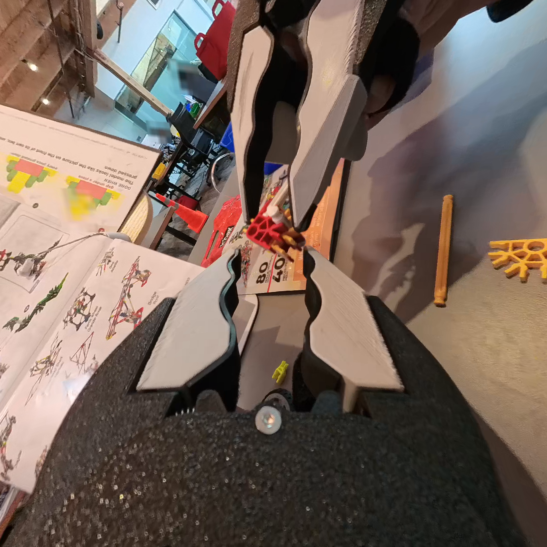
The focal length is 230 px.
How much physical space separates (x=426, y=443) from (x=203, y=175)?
519.8cm

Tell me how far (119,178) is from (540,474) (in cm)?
37.4

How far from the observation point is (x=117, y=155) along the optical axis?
0.26 m

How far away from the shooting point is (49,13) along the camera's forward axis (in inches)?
152.64

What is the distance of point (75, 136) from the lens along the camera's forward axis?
0.875 feet

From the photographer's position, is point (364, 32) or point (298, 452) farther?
point (364, 32)

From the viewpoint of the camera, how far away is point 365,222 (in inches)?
8.98

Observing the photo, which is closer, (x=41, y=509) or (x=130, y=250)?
(x=41, y=509)

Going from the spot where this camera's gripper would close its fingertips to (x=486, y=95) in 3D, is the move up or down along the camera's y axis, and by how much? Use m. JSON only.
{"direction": "up", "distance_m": 0.135}

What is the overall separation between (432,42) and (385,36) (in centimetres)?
9.6

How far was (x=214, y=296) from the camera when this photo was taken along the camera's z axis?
9.3 centimetres

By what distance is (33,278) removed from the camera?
0.732 ft

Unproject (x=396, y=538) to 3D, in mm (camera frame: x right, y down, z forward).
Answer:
(20, 43, 37)

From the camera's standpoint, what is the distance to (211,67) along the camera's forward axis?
2.01 m

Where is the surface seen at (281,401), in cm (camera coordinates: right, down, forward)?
(0.7, 11.2, 20.1)

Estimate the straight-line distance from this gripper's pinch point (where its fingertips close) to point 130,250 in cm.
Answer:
11.3

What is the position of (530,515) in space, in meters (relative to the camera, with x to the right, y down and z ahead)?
(0.108, 0.102, 0.096)

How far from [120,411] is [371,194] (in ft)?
0.84

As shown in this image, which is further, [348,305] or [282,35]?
[282,35]

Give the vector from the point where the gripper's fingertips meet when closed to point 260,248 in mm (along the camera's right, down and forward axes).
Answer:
(-20, -22, 197)

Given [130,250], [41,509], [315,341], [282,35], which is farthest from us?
[130,250]

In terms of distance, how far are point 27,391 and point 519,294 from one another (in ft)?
1.06

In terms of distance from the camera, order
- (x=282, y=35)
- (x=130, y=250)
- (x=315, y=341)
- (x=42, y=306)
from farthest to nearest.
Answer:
(x=42, y=306), (x=130, y=250), (x=282, y=35), (x=315, y=341)

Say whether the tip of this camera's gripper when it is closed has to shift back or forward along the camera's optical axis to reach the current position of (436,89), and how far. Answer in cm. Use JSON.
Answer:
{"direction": "forward", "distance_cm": 8.3}

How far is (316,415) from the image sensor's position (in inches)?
2.06

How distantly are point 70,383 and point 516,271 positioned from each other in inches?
11.32

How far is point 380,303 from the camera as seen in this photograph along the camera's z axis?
9.0cm
